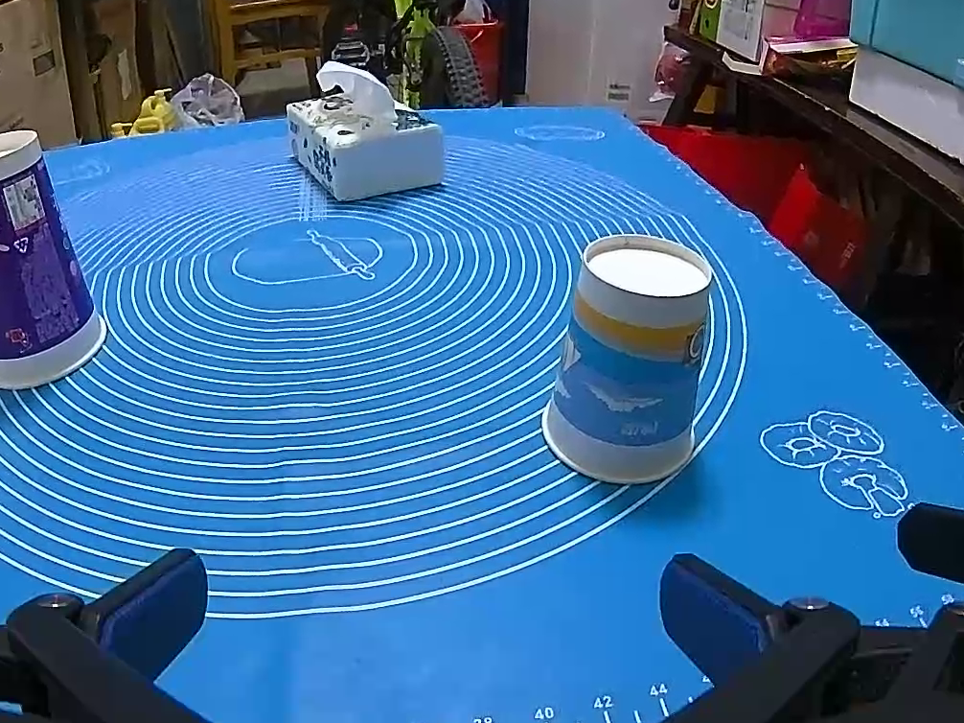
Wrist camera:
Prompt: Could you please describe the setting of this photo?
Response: It looks like a cluttered indoor storage area or workspace, with boxes and other items in the background.

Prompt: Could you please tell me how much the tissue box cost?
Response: Sorry, the photo can't show its price.

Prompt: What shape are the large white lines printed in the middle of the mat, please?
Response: Concentric circles.

Prompt: How far back from the lens is the purple cup seen at 16,261 in meters? Digits only.
Response: 0.307

Prompt: Give the depth of the tissue box seen at 366,146 relative to the camera. Give it in meters. Digits only.
Response: 0.499

Prompt: To pick up the tissue box seen at 366,146, how wide is it across in meters? Digits only.
Response: 0.086

